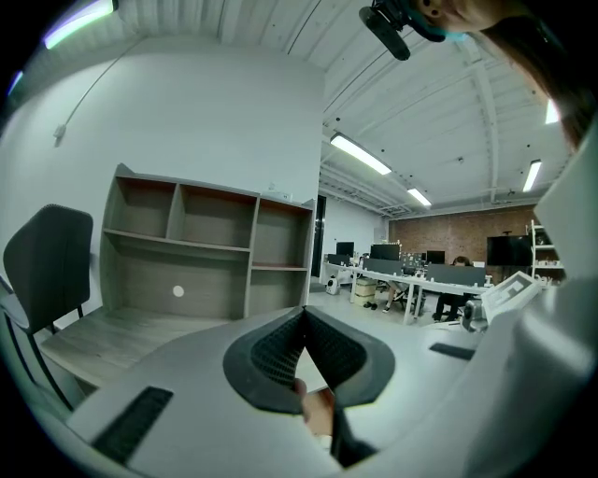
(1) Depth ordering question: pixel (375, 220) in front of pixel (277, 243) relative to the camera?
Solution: No
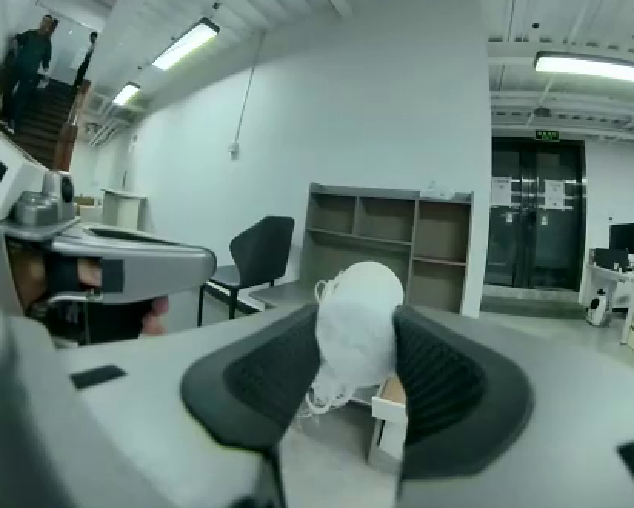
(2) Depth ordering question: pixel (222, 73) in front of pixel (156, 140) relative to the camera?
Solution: Yes
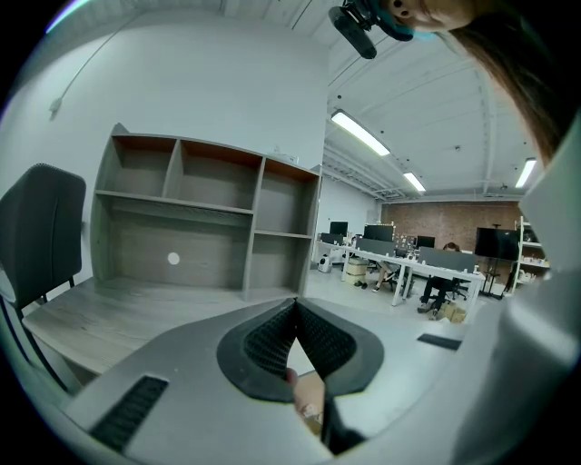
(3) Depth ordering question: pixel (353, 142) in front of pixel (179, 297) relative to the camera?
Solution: No
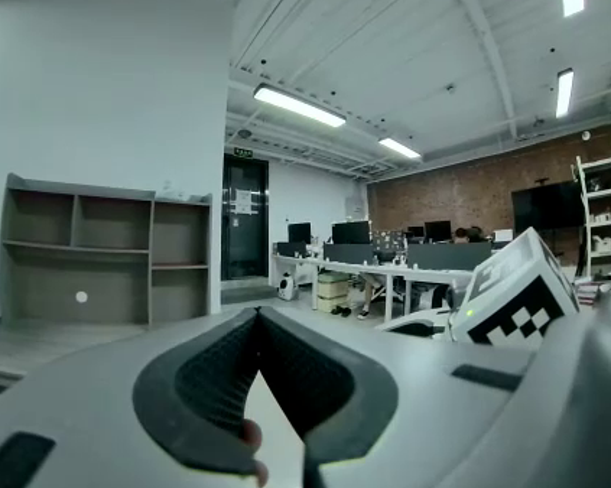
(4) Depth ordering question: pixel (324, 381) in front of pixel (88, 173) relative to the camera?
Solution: Yes
